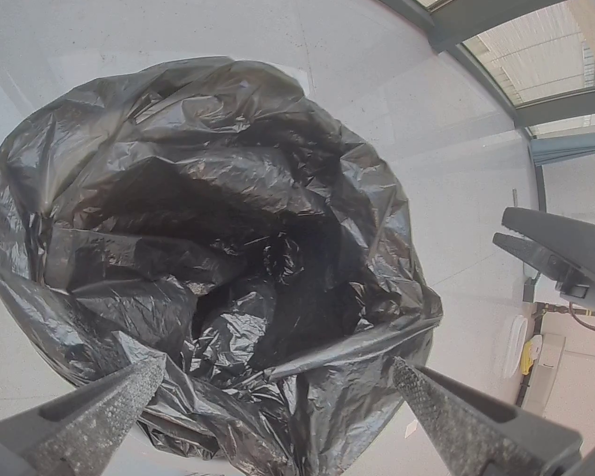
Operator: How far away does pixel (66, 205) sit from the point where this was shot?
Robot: Roughly 7.7 cm from the viewpoint.
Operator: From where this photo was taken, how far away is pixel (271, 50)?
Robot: That's 41.7 cm.
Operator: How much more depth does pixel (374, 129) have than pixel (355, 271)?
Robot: Close to 40.5 cm.
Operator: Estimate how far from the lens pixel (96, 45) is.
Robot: It's roughly 24.3 cm from the lens.
